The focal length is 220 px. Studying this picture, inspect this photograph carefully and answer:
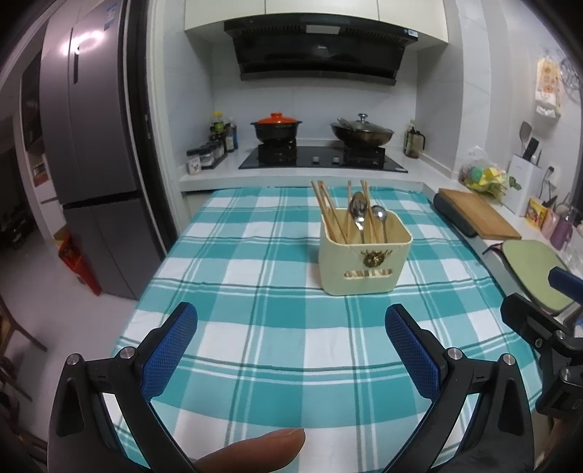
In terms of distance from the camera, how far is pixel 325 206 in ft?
1.45

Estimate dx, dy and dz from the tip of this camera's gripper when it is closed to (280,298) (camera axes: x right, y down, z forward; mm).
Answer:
(-19, 75, 293)

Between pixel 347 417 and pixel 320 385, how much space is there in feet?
0.22

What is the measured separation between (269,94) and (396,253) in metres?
1.20

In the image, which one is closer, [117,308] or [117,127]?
[117,127]

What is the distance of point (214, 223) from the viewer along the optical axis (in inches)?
25.84

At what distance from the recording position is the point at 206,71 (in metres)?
0.93

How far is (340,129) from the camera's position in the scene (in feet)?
3.05

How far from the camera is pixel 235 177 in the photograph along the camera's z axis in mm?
837

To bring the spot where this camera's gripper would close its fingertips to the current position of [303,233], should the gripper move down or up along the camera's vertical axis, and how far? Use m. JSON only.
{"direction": "up", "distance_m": 0.056}

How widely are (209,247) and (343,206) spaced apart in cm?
44.0

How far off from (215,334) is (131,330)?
0.604 ft

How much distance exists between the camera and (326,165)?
36.20 inches

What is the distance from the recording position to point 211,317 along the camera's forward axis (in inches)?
15.12

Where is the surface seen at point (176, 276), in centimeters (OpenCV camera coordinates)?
(-25.9, 8.2, 46.8)

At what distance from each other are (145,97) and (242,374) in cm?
89.8

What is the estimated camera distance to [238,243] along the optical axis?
56.8 centimetres

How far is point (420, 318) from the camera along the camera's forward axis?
1.185 ft

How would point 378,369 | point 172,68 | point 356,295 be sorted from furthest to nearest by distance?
point 172,68, point 356,295, point 378,369

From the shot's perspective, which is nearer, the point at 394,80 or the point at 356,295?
the point at 356,295

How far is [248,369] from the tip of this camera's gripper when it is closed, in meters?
0.24

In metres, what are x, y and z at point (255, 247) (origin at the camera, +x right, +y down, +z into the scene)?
(-0.085, 0.017, 0.553)

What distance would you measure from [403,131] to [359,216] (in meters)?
1.15

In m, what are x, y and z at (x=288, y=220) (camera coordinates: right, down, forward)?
(-0.004, -0.059, 0.658)

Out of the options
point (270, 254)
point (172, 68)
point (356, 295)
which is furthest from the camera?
point (172, 68)

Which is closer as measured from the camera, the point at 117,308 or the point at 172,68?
the point at 172,68

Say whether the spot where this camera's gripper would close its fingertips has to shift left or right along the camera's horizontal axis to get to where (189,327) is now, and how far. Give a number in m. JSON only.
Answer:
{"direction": "left", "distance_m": 0.050}
